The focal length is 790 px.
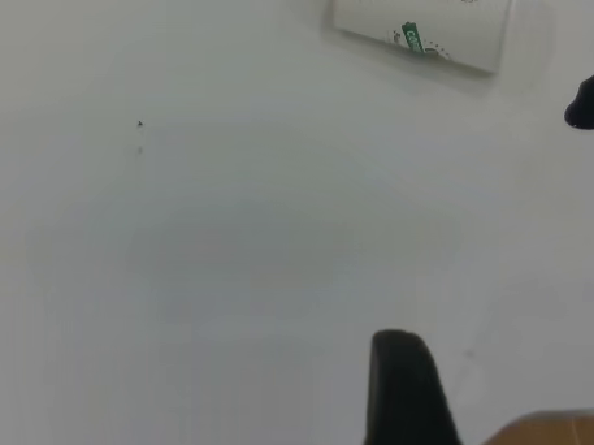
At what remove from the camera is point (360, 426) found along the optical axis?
45.4 centimetres

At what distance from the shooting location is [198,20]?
0.572m

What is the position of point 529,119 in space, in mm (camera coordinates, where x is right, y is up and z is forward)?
(156, 70, 546)

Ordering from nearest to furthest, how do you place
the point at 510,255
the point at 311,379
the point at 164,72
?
the point at 311,379, the point at 510,255, the point at 164,72

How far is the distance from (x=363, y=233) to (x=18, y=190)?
0.223 meters

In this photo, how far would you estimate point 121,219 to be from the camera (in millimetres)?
502

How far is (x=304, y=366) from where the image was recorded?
467mm

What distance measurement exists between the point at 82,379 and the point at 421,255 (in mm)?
217

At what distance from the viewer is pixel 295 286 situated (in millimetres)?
488

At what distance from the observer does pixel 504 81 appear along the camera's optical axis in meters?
0.558

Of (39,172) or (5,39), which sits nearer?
(39,172)

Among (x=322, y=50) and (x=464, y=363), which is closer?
(x=464, y=363)

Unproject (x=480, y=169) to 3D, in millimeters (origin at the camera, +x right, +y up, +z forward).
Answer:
(119, 35, 527)

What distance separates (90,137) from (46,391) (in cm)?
17.0

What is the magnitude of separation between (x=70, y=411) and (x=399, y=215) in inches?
9.13

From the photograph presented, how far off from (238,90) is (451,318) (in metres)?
0.209

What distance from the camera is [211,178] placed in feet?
1.697

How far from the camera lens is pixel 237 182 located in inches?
20.35

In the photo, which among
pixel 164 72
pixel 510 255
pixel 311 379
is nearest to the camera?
pixel 311 379

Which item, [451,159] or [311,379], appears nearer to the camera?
[311,379]

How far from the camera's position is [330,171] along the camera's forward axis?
0.523m

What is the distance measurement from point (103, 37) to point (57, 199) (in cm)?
13.1

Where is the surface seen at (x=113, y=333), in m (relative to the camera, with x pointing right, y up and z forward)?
(-0.109, -0.066, 0.471)
